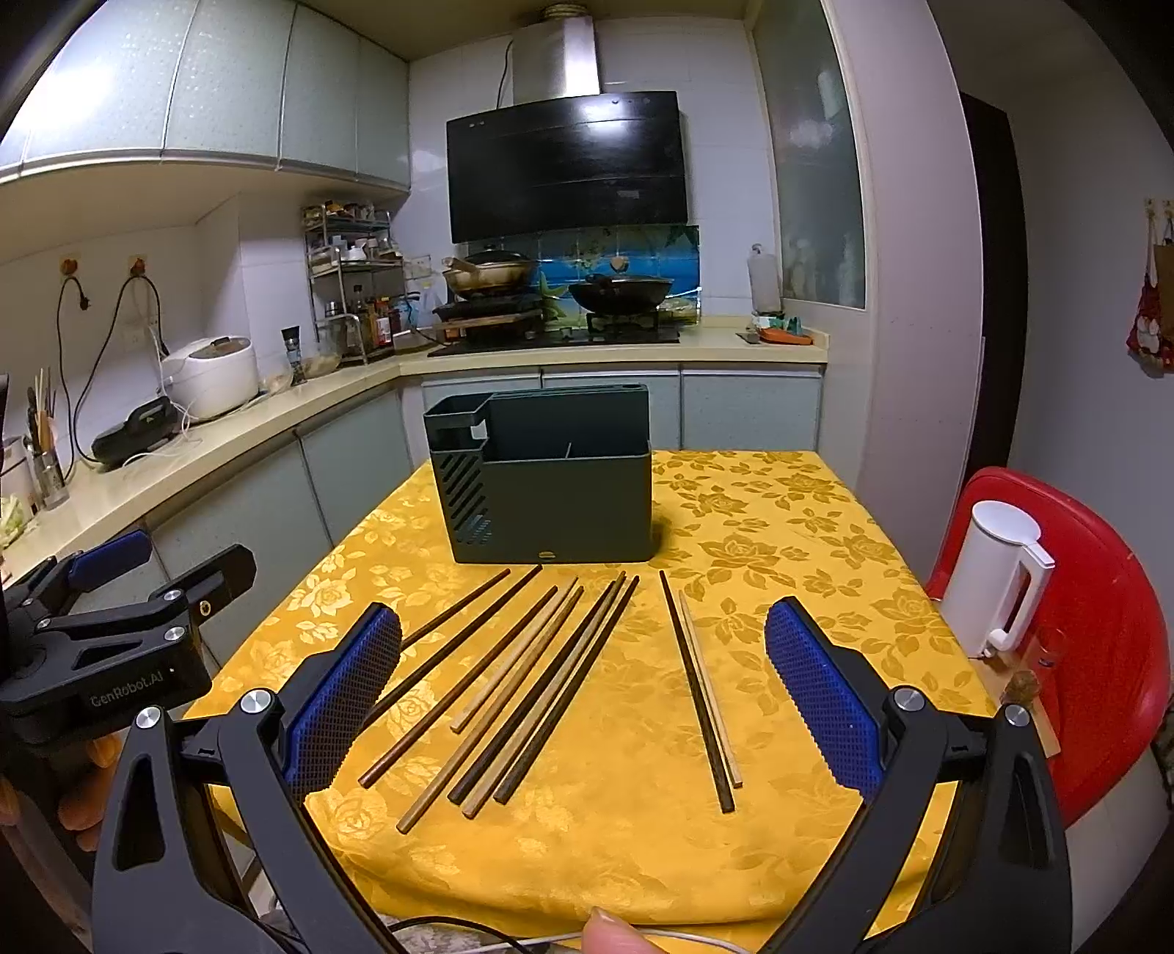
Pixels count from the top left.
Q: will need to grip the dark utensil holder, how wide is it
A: 196 mm.
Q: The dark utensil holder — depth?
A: 393 mm.
